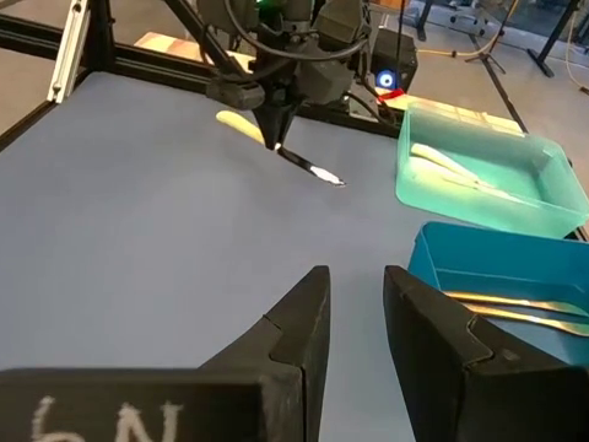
Question: Give an estimate of the distance between the spot at pixel (404, 58) and the spot at pixel (63, 247). Report lengths in cm.
Answer: 192.5

Question: 25 cm: is the spot at pixel (540, 252) farther than that from the camera?
Answer: Yes.

Question: Let me know the depth of the spot at pixel (466, 361). Report lengths in cm.
Answer: 6.0

Question: Tell me how far into the scene the spot at pixel (41, 172) sits, measured from the camera. Report lengths in cm.
Answer: 45.4

Question: Determine whether the spot at pixel (194, 173) is positioned farther from the camera than the spot at pixel (63, 247).
Answer: Yes.

